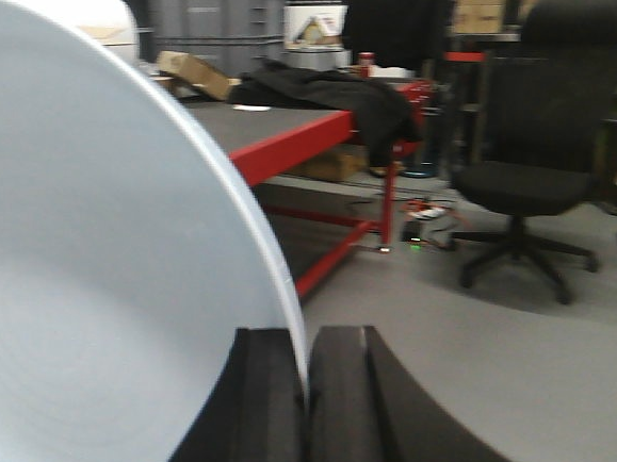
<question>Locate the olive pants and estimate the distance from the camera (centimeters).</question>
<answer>I can't tell, because I don't see any olive pants.</answer>
<question>Distance from camera to the point at (454, 325): does it exceed 220 cm? (yes/no)</question>
<answer>no</answer>
<question>What's the straight distance from the point at (307, 99) over to the point at (68, 100)?</question>
<answer>122.6 cm</answer>
